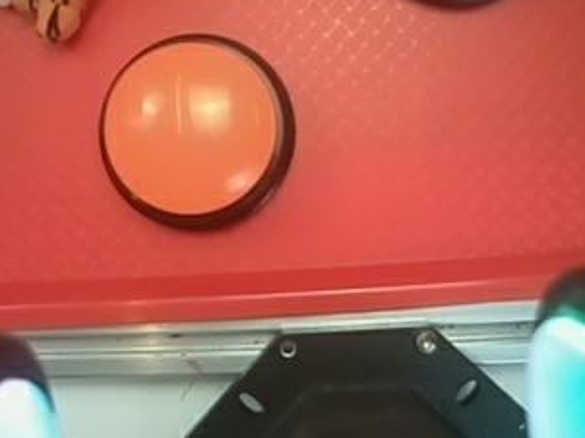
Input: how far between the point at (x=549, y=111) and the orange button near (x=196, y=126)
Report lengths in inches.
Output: approx 7.0in
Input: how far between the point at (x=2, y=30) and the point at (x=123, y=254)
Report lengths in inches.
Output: approx 5.1in
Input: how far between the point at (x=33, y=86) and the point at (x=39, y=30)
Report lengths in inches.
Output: approx 1.2in
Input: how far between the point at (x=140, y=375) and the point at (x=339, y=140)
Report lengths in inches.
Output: approx 6.0in
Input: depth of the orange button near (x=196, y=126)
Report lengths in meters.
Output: About 0.272m from the camera.
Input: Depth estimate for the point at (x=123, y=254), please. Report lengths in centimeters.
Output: That's 31.8cm.
